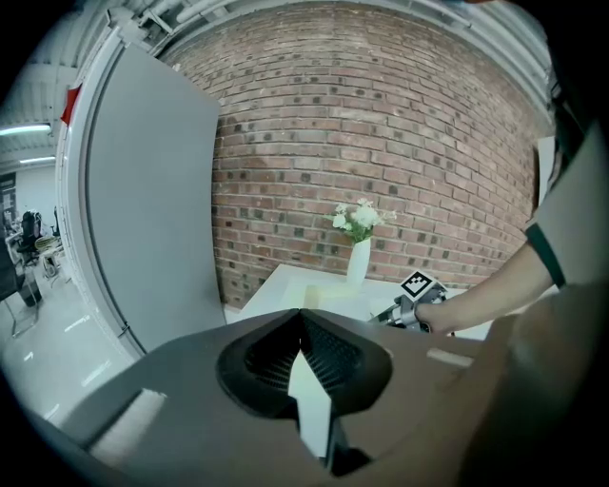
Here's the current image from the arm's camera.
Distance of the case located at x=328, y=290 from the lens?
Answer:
0.519 m
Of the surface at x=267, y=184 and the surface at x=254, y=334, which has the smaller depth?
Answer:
The surface at x=254, y=334
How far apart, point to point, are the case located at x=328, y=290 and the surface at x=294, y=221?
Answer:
0.328 m
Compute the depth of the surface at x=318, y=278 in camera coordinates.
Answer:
0.606 m
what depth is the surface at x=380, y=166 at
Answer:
0.505 m
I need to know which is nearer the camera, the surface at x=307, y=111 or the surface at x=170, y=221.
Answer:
The surface at x=170, y=221
